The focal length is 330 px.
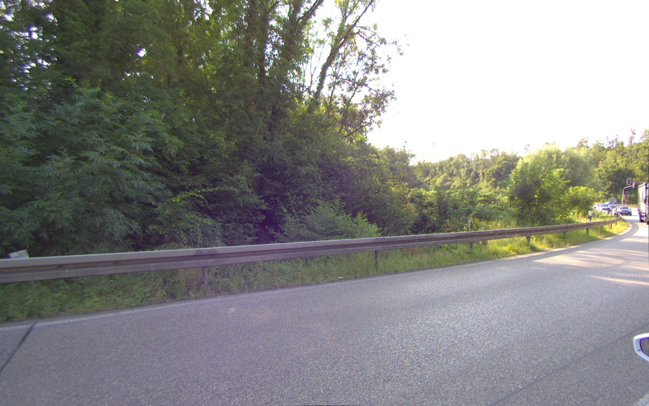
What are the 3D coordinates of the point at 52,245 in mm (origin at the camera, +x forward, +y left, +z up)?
(5367, 4418, -627)

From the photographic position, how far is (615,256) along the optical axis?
10017 mm

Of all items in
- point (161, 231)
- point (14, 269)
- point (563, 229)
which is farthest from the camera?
point (563, 229)

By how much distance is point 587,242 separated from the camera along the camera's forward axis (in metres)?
14.1

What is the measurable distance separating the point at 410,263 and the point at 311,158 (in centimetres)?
846

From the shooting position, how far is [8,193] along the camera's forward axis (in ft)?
19.3

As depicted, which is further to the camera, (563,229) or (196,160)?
(563,229)

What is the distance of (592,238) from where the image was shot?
1590 centimetres

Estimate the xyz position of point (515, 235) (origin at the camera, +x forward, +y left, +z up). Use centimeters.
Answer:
(1267, -719, -110)

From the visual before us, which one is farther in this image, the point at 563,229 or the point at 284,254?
the point at 563,229

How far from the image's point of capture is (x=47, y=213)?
5.05 m

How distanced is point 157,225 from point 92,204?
4.30 ft

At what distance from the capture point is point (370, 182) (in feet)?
65.6

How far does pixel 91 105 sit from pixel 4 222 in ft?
15.4

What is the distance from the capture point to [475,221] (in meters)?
17.9

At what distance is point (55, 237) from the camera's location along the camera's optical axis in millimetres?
5416

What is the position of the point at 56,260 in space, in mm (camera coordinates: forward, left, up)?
(4639, 3769, -731)

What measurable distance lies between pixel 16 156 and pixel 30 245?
250cm

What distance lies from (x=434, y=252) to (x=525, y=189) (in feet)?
40.2

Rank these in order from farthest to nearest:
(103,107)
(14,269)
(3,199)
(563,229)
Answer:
(563,229), (103,107), (3,199), (14,269)

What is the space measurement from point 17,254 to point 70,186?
1.47 m

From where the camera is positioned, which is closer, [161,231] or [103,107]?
[103,107]

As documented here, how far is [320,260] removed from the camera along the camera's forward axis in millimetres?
7953
